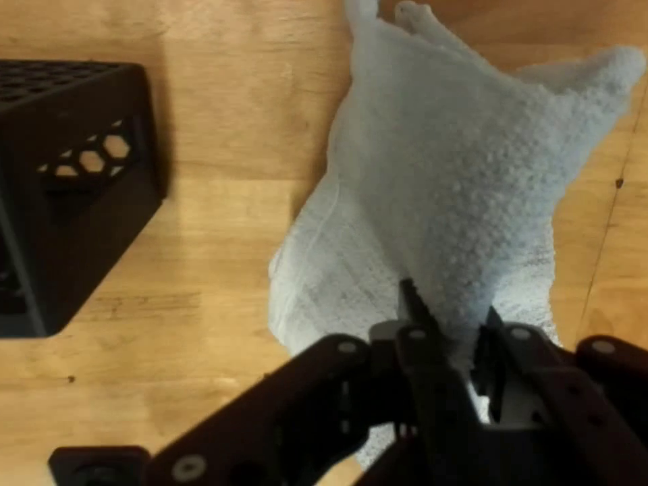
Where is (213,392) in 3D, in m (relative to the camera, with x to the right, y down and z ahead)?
(-0.082, 0.111, 0.372)

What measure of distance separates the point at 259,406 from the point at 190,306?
0.821ft

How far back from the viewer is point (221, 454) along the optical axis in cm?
8.7

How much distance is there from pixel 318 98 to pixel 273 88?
0.97 inches

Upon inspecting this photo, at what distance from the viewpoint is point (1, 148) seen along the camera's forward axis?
0.155 meters

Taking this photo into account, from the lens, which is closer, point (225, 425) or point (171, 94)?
point (225, 425)

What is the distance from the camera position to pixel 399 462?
0.281ft

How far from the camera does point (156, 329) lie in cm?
34.7

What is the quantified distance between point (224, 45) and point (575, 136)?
193mm

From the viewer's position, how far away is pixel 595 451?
76 millimetres

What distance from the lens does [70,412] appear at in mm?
382

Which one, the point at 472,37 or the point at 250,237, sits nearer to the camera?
the point at 472,37

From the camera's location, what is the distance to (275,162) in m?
0.291

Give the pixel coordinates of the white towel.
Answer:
(416, 156)

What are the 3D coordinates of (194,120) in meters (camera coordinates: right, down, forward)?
(-0.072, -0.068, 0.280)

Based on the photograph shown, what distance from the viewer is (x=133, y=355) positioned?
0.357 metres

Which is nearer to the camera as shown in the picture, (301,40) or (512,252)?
(512,252)

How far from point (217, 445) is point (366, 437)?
0.047 meters
